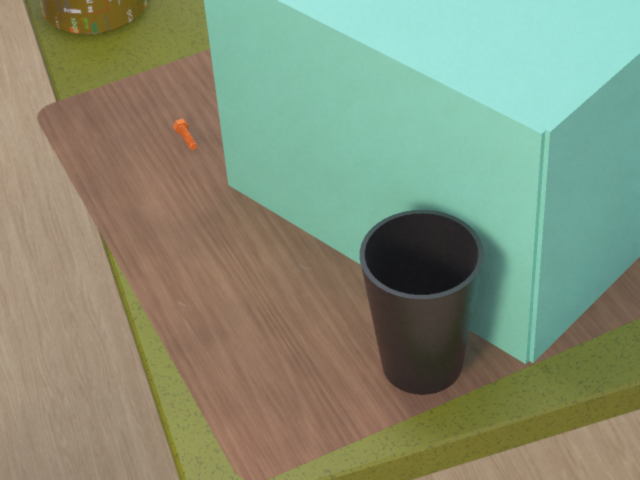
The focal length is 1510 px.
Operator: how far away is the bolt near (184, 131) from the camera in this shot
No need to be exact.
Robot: 1104 mm
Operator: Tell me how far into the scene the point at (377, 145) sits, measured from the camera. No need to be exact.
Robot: 917 mm
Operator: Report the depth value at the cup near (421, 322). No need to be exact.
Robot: 869 mm
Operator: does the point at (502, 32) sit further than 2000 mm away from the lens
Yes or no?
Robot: no
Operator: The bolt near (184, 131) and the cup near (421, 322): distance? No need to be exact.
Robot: 310 mm
